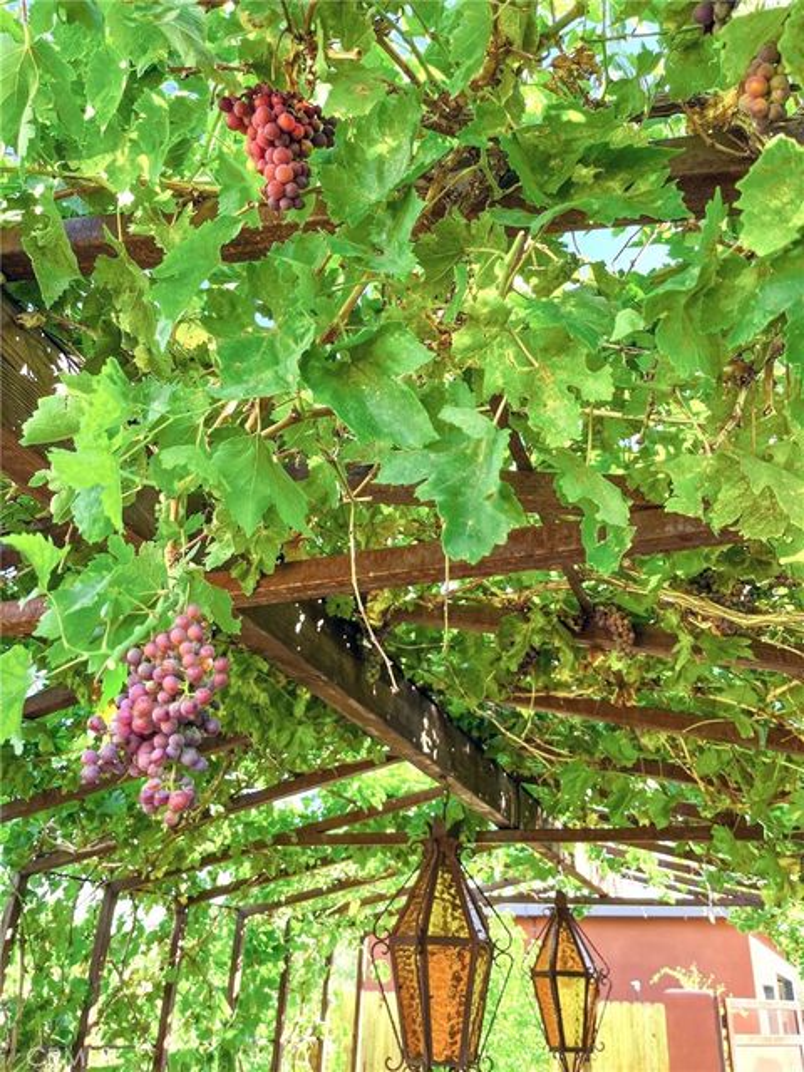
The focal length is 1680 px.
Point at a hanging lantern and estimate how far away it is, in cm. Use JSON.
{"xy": [439, 962], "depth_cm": 477.8}
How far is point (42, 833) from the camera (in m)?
6.52
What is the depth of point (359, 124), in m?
2.69
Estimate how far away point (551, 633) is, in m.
4.48
